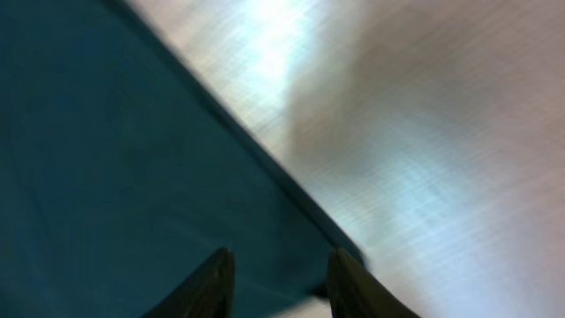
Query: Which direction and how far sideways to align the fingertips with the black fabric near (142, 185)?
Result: 0.090 m left
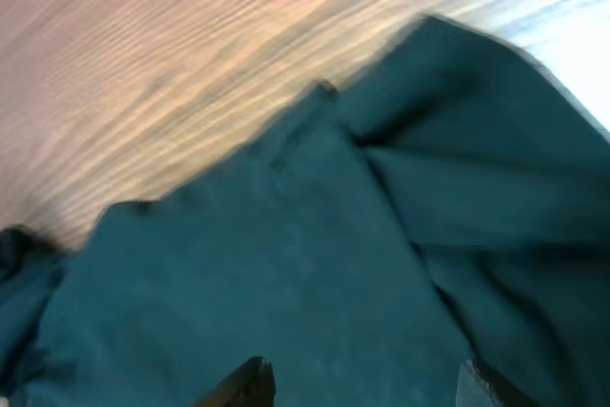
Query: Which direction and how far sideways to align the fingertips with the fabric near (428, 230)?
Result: 0.026 m right
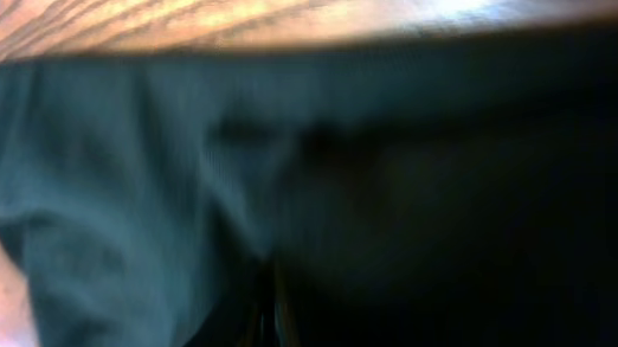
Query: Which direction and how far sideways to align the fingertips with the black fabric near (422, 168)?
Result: 0.036 m right
